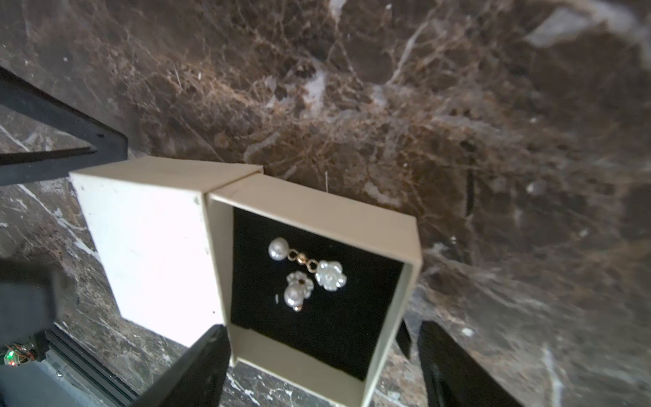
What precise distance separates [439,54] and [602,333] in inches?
4.39

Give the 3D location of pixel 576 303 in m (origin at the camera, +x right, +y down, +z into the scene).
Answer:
(0.092, 0.034, 0.089)

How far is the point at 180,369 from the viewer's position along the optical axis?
0.070m

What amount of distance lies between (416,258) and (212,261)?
73 millimetres

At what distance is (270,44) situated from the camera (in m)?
0.095

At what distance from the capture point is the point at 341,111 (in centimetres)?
9.4

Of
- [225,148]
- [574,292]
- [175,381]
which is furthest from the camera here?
[225,148]

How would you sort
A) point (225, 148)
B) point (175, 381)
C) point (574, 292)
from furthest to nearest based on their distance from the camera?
point (225, 148), point (574, 292), point (175, 381)

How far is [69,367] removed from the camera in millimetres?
303

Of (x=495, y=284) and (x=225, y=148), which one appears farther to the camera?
(x=225, y=148)

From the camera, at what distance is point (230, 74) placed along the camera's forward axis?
0.104m

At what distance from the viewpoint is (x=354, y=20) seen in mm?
83

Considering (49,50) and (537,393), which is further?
(49,50)

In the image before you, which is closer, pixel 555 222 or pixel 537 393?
pixel 555 222

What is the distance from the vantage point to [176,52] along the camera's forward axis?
110 mm

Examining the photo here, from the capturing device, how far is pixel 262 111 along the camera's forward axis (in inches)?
4.14

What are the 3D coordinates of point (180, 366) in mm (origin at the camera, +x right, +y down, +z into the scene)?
(-43, 45, 71)

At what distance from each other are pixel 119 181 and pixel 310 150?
3.08 inches

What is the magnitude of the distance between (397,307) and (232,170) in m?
0.084

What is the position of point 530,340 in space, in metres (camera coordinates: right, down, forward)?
(0.084, 0.052, 0.099)

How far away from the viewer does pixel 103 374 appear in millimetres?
275

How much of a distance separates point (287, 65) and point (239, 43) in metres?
0.024

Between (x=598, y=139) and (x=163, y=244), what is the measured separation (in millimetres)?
155
